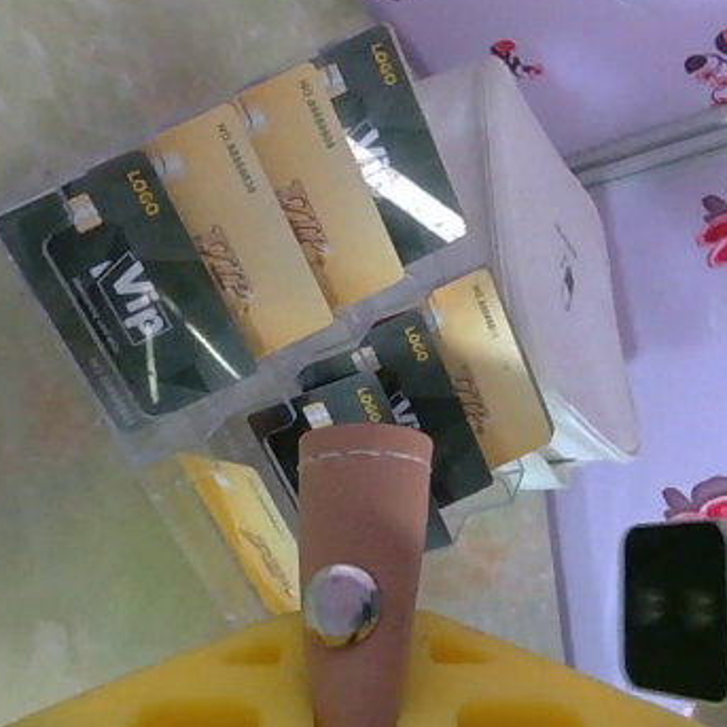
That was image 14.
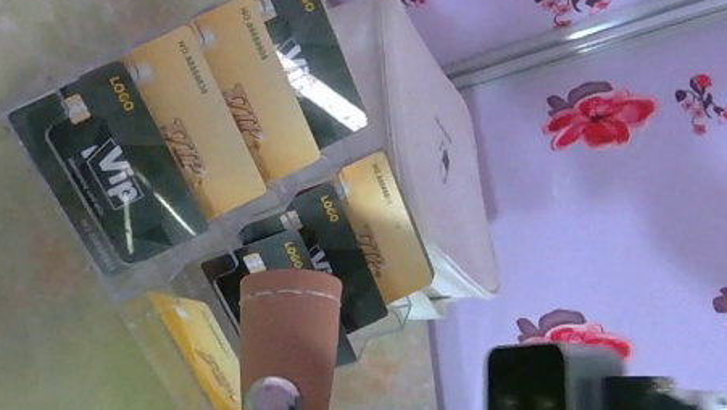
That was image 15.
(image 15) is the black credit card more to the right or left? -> Left
